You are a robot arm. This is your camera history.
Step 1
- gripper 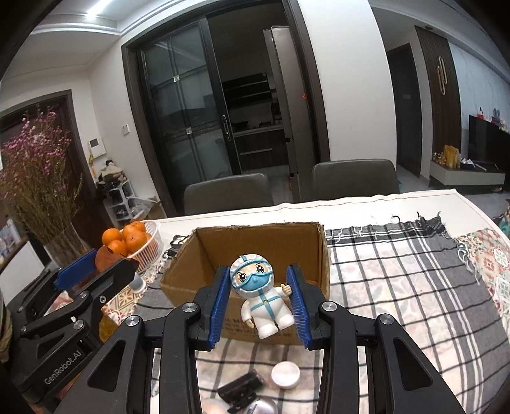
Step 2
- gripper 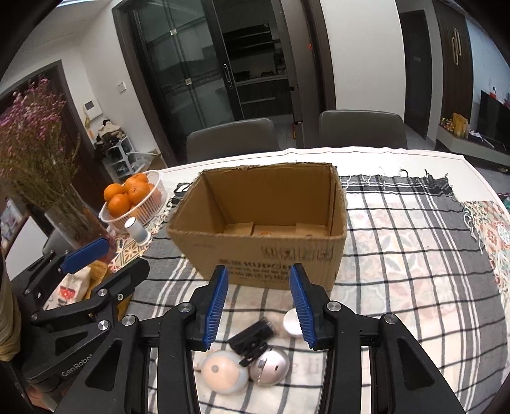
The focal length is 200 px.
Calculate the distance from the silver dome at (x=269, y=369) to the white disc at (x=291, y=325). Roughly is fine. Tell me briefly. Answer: It's about 7 centimeters.
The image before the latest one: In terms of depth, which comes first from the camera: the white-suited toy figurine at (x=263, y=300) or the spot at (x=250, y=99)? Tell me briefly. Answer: I'd say the white-suited toy figurine at (x=263, y=300).
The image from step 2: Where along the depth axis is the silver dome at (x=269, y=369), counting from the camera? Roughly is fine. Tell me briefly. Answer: It's about 20 centimeters away.
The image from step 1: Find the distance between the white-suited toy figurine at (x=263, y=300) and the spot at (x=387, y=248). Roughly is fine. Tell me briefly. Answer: Roughly 44 centimeters.
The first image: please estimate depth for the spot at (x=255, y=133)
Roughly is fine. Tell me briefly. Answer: That's 310 centimeters.
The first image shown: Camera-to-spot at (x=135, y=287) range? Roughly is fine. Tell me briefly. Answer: Close to 43 centimeters.
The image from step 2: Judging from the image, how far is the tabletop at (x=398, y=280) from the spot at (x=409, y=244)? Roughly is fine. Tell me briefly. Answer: About 9 centimeters.
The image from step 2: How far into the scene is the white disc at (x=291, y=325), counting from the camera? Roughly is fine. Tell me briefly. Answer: Depth: 23 centimeters.
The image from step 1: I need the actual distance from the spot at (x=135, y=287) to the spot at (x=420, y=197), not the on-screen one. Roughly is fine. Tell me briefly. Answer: Roughly 99 centimeters.
